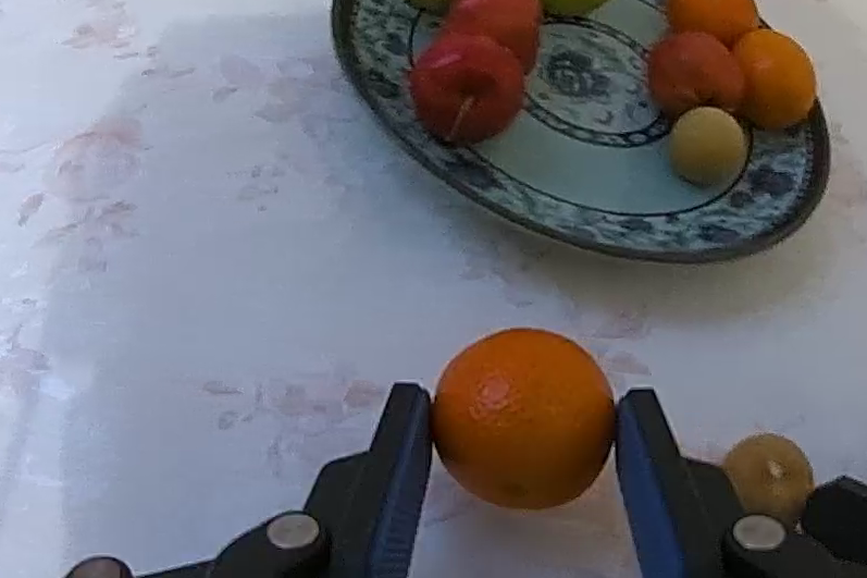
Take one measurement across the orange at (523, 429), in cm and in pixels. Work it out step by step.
Actual size ≈ 3.3 cm
Endpoints: (523, 329), (523, 508)
Size in the image = 508 − 329 = 179 px
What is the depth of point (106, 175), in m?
0.155
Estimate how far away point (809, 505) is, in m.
0.125
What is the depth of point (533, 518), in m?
0.137
